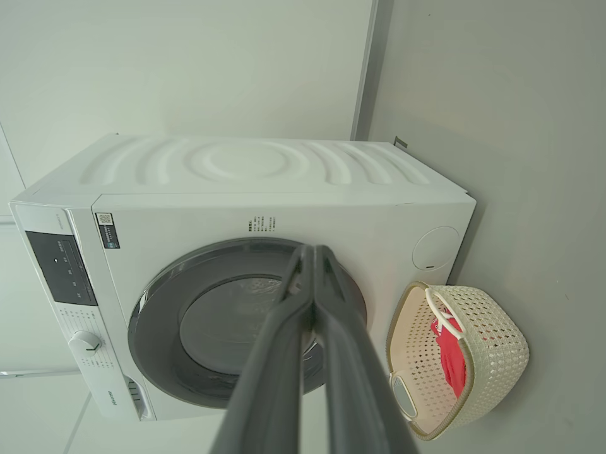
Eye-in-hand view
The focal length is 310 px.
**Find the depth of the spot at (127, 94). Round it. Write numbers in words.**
Ninety-three centimetres

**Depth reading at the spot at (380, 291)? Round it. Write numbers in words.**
Sixty-one centimetres

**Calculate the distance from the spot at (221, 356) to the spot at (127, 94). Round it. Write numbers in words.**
Eighty centimetres

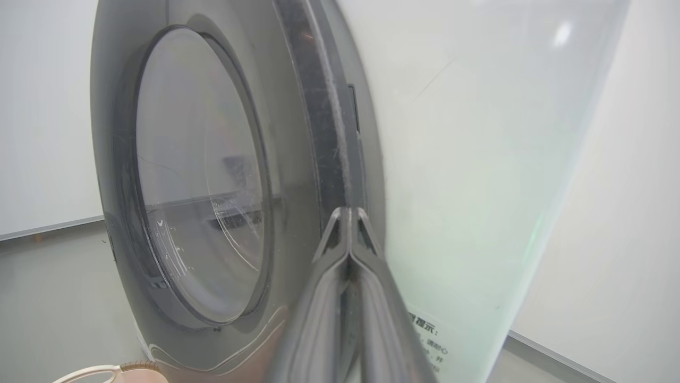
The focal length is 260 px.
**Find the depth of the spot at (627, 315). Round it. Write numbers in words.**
Fifty-four centimetres

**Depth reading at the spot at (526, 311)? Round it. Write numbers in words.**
Sixty-six centimetres

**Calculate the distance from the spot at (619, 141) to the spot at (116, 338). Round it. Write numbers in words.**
One hundred fifteen centimetres

